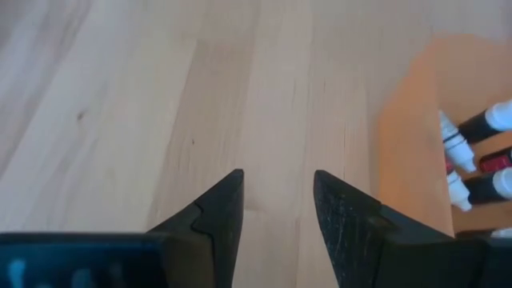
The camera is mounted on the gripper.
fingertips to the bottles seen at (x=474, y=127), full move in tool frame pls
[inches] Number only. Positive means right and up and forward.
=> (+5.7, +0.1, +3.2)
